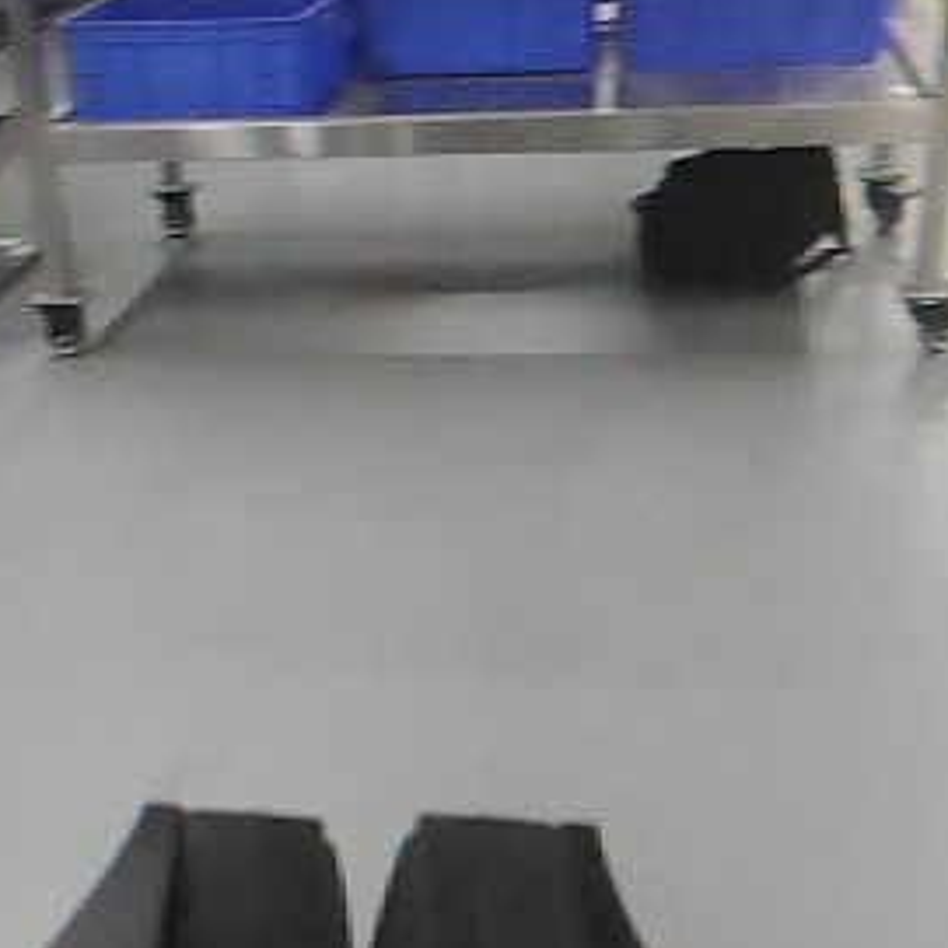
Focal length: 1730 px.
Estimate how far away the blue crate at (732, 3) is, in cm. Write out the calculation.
Real size ≈ 44.4 cm
Edge pixels: (620, 6), (892, 0)
Apparent size = √((892 − 620)² + (6 − 0)²) = 272 px
Distance from the camera = focal length × real size ÷ apparent size = 1730 × 44.4 ÷ 272 = 282.4 cm
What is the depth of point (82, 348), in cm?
297.9
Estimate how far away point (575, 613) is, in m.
2.029
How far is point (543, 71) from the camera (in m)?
3.074
